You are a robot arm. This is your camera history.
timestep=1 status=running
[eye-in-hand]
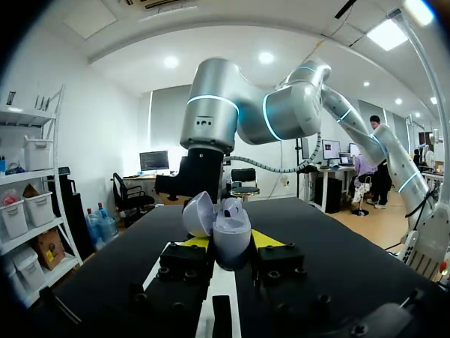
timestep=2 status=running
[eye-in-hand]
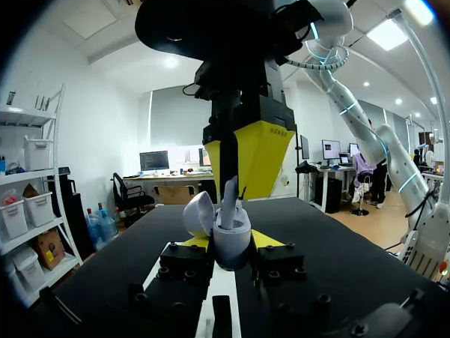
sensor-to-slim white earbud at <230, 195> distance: 85 mm
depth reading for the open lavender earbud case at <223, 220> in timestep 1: 102 mm
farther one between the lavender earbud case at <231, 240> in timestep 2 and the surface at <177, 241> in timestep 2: the surface at <177, 241> in timestep 2
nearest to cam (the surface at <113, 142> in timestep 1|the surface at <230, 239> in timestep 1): the surface at <230, 239> in timestep 1
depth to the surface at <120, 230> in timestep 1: 1720 mm
